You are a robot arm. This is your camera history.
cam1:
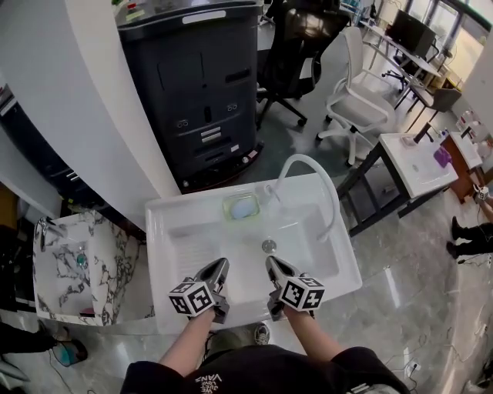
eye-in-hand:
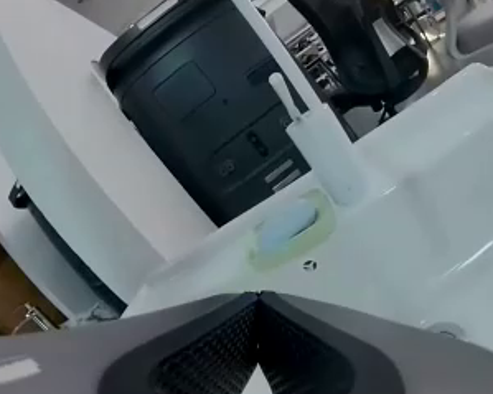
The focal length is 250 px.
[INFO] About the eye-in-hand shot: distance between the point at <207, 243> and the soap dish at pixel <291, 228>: 17.2 cm
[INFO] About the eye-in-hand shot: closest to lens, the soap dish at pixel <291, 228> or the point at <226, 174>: the soap dish at pixel <291, 228>
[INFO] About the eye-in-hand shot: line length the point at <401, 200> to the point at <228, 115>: 53.2 cm
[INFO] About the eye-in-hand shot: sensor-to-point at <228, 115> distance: 67.0 cm
